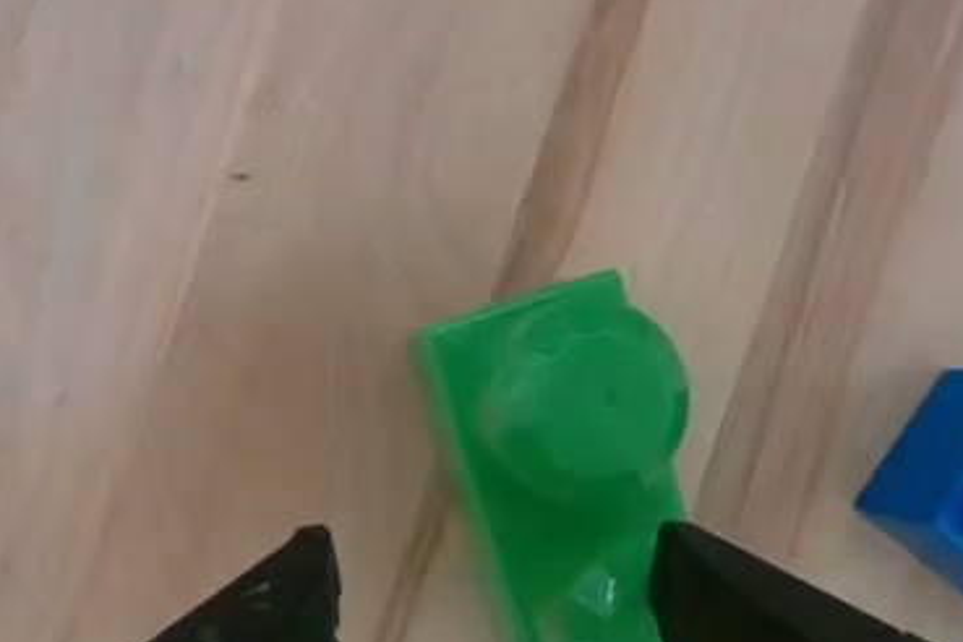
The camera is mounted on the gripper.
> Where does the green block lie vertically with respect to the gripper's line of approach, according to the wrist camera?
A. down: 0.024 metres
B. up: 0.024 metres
B.
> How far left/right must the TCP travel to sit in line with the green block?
right: 0.009 metres
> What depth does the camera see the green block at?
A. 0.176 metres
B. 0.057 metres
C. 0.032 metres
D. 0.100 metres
D.
